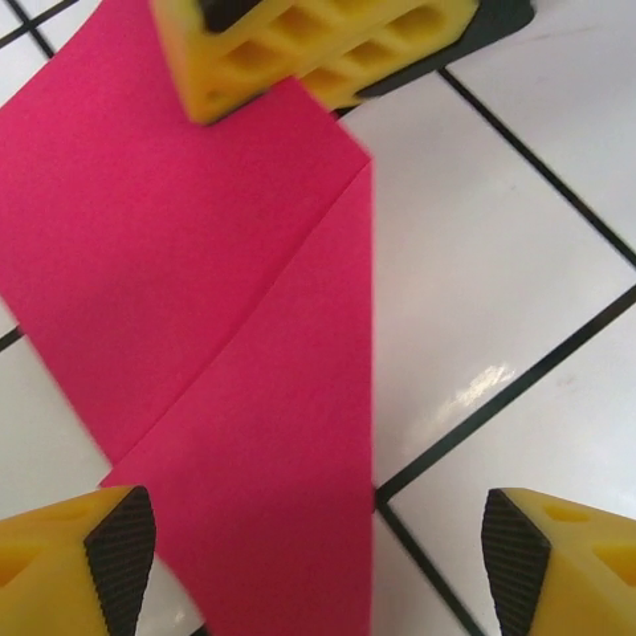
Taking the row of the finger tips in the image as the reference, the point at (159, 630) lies below it.
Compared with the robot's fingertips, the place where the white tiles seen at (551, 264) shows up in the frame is higher.
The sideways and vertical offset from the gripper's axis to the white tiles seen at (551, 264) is 2.7 inches to the right and 0.8 inches up.
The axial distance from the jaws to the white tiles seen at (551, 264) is 2.9 inches.
